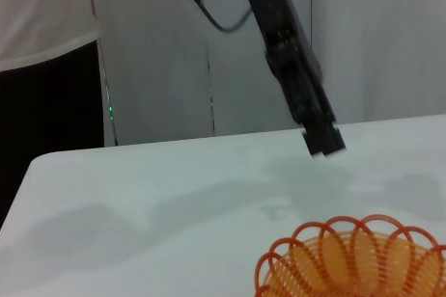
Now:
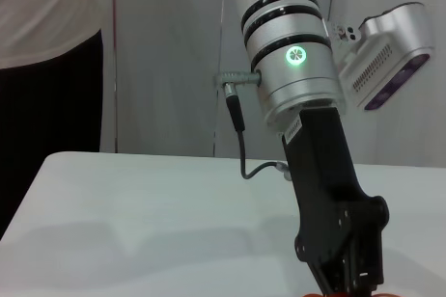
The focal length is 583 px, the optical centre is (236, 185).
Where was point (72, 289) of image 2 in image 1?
[63, 294]
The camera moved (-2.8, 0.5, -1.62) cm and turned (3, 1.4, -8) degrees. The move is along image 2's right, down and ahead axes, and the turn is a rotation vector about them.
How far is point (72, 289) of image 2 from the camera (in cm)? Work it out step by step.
Same point in image 1: (63, 294)
Lens distortion: small
Without the rotation = (63, 294) rotated by (-3, -1.4, 8) degrees = (30, 300)
Disparity in x = 30 - 72 = -42 px
Pixels from centre = 30 - 236 = -206 px
Depth = (focal length * move right - pixels from centre * move ahead) / disparity = (583 * (-2.8) - (-206) * (-1.62)) / (-42) = (-1632.4 - 333.72) / (-42) = -1966.12 / (-42) = 46.8 cm
